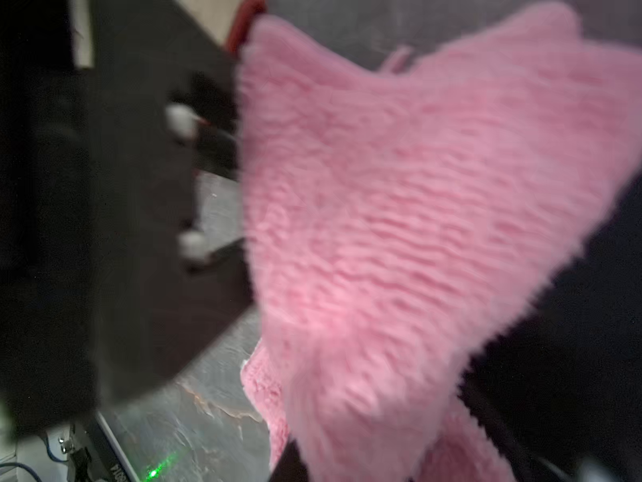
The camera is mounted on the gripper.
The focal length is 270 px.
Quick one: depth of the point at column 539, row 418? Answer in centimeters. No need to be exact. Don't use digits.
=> Eight centimetres
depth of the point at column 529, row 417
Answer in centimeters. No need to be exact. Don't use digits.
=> Eight centimetres
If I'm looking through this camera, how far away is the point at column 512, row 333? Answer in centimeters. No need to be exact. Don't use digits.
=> Eight centimetres
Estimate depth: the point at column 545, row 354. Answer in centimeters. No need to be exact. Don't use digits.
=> Eight centimetres
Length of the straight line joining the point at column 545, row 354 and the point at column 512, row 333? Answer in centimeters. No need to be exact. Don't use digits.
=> One centimetre
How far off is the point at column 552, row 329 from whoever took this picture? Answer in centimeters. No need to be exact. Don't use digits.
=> Seven centimetres
